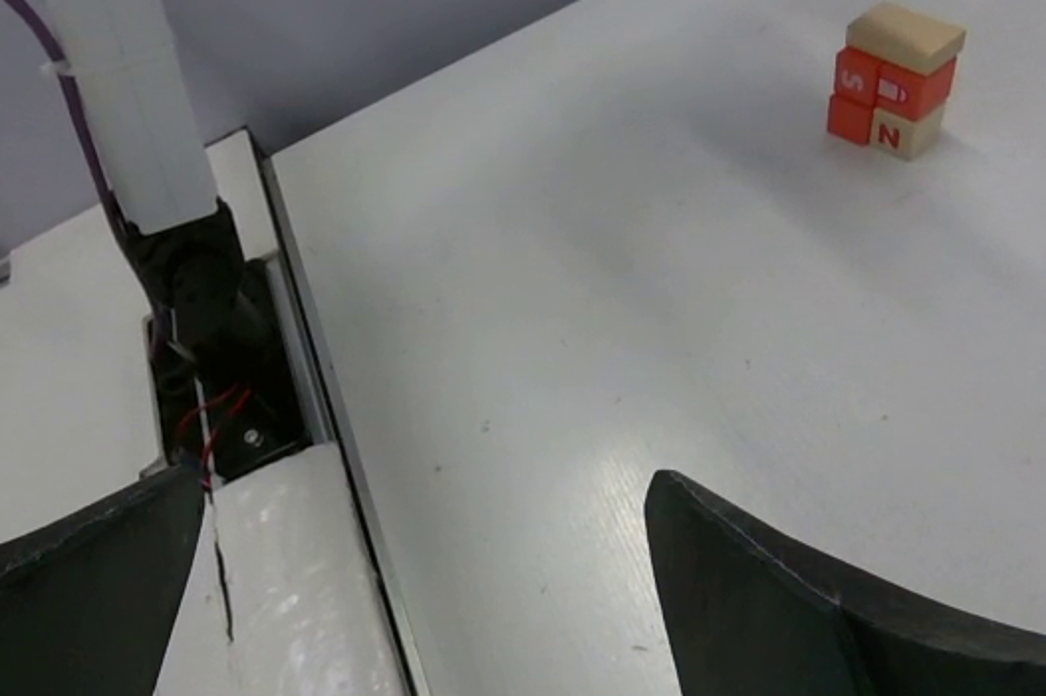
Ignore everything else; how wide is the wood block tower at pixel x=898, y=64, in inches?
around 2.6 in
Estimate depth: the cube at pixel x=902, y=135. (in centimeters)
around 48.9 cm
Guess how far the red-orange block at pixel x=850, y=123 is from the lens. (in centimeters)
around 51.3 cm
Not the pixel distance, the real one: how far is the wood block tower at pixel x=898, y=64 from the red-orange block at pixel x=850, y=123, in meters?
around 0.056 m
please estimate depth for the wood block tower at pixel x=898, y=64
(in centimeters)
around 46.0 cm
